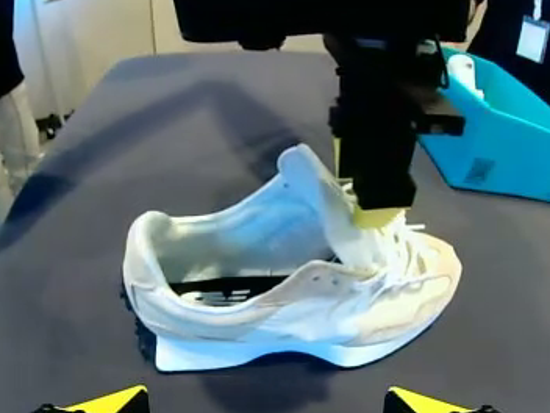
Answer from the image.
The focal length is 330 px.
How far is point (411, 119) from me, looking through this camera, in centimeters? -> 9.9 cm or so.
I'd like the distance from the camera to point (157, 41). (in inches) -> 68.0 in.
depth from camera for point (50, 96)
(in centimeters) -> It's roughly 184.9 cm from the lens.
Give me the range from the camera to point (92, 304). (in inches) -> It's 10.6 in away.
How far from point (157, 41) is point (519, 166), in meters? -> About 1.938 m, straight-line.
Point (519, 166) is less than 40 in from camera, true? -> yes
